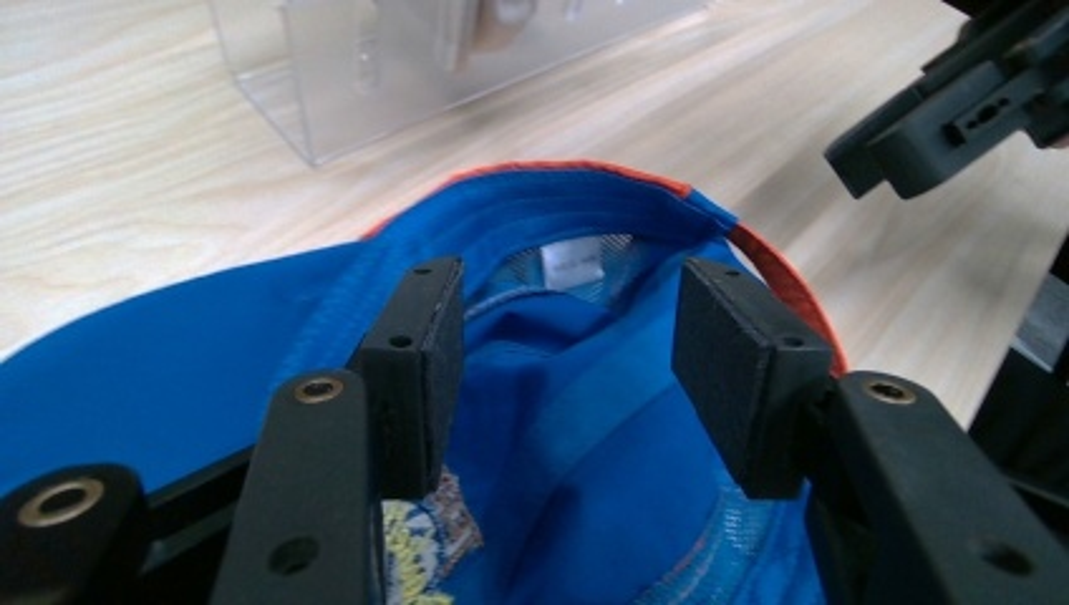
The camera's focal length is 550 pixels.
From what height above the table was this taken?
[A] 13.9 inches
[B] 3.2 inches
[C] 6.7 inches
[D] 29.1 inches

[C]

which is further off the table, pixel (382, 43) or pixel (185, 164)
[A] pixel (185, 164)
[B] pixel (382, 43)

[B]

